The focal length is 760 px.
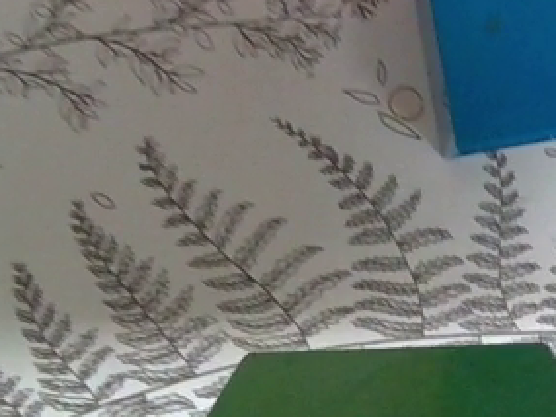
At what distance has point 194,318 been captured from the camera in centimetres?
16.9

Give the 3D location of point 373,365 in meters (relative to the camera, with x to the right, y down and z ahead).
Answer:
(0.011, 0.018, 0.086)

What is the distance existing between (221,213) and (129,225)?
0.020 meters

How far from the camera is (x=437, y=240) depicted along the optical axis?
0.162m

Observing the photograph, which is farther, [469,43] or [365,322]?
[365,322]

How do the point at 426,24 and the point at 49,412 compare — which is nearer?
the point at 426,24

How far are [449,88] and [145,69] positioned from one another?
0.232 ft

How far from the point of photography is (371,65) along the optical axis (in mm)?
163

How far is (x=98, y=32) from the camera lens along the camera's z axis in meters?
0.171

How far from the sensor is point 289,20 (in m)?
0.166

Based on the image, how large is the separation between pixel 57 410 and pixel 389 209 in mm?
83

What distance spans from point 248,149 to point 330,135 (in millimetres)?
18

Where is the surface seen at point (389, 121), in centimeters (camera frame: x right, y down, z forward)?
(2.4, -1.9, 16.3)

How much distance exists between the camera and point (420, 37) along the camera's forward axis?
0.531ft

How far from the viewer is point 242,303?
6.61 inches

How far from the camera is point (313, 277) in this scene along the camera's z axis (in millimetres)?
166

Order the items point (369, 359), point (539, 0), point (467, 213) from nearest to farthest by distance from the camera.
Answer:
point (369, 359) → point (539, 0) → point (467, 213)
